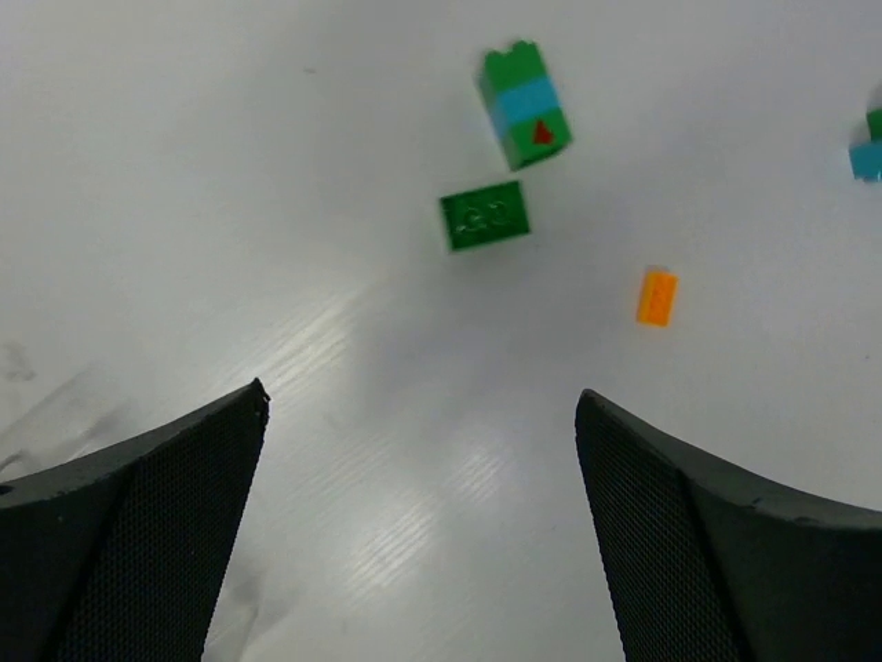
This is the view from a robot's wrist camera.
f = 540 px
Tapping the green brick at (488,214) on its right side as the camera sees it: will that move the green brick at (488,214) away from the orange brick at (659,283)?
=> yes
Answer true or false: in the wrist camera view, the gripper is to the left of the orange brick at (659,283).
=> true
